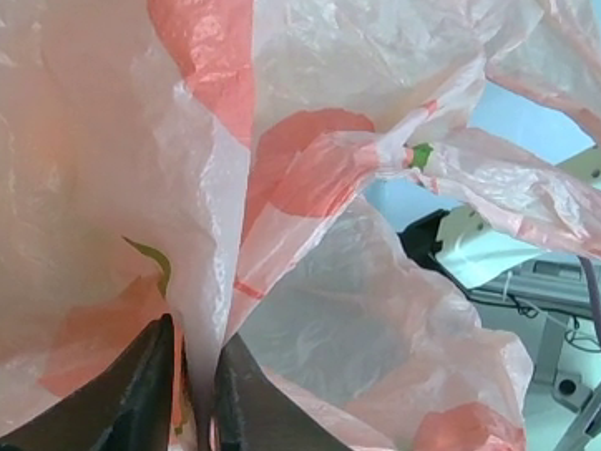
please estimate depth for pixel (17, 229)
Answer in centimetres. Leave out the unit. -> 17.7
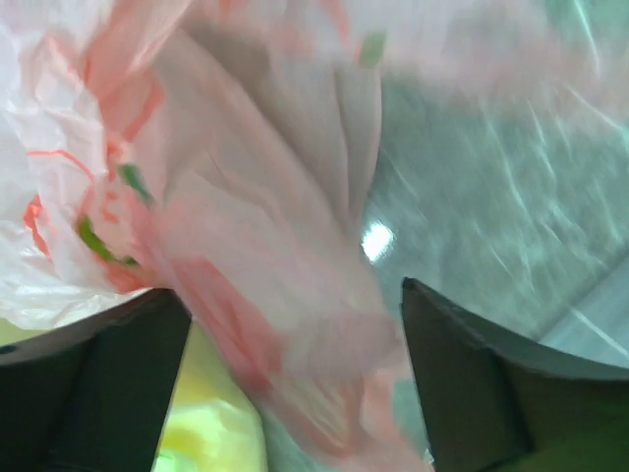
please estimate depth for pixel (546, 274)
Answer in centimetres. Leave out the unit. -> 29.4
